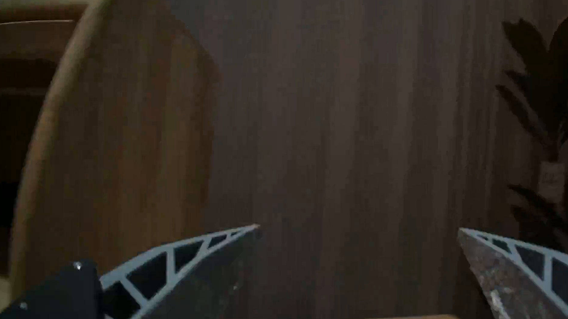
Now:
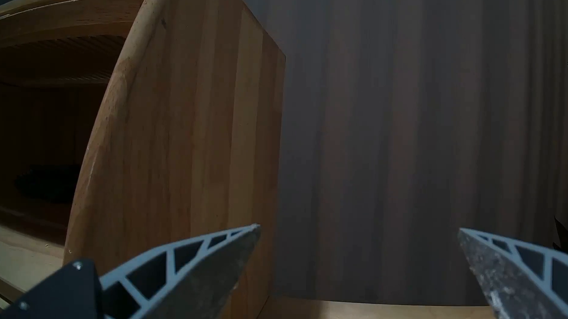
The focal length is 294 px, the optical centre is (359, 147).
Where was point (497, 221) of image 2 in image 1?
[428, 230]
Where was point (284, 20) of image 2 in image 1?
[222, 24]
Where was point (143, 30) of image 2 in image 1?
[72, 62]
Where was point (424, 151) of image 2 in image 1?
[360, 164]
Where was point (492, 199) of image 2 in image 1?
[423, 210]
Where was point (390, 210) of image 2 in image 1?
[325, 222]
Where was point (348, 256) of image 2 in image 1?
[282, 269]
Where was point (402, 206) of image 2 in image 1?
[338, 218]
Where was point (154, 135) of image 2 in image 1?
[81, 170]
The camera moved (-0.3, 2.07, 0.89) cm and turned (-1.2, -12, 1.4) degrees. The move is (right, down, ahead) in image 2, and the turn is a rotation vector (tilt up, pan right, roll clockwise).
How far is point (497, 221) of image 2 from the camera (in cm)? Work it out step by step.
In image 1: (428, 230)
Lens distortion: small
Without the rotation = (428, 230) rotated by (1.2, 12, -1.4) degrees = (499, 227)
Shift in y = 227 − 221 = 6 px, too small to triangulate
Depth by eye ≈ 99.0 cm
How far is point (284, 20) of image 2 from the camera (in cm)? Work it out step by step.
In image 1: (222, 24)
Lens distortion: too large to triangulate
Depth by eye ≈ 99.7 cm
